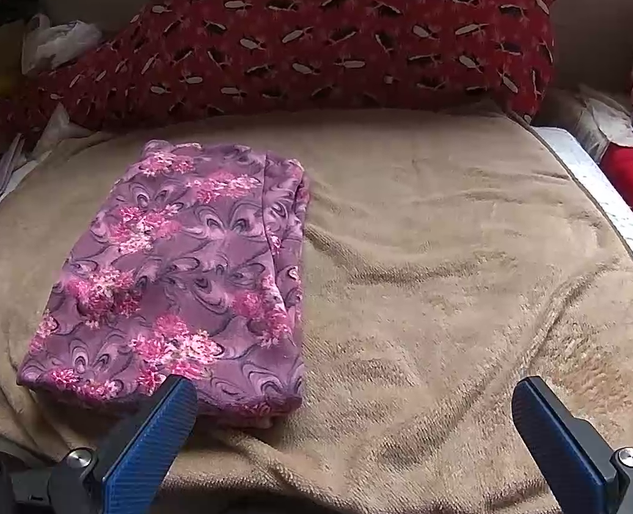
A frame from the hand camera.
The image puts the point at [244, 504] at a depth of twenty centimetres.
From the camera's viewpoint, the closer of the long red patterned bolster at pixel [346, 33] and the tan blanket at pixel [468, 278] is the tan blanket.
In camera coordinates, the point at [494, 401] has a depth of twenty-three centimetres.
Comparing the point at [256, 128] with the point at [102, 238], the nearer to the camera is the point at [102, 238].
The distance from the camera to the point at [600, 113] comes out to sixty-three centimetres.
